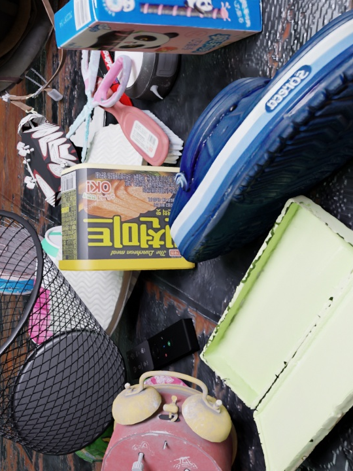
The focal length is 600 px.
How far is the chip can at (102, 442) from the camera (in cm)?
69.6
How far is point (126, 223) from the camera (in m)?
0.569
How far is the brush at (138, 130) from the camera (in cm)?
66.8
